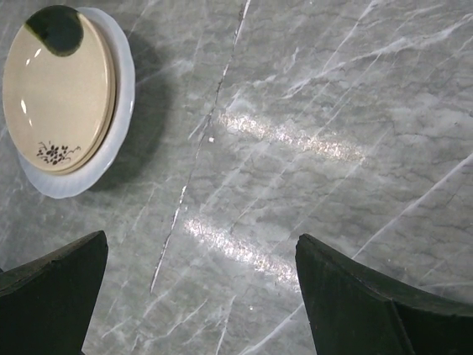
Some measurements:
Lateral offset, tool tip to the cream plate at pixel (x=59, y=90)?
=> Left 0.146 metres
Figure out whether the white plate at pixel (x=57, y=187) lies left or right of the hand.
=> Left
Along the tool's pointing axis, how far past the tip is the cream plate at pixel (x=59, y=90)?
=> Around 0.209 metres
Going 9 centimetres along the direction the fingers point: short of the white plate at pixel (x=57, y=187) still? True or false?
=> True
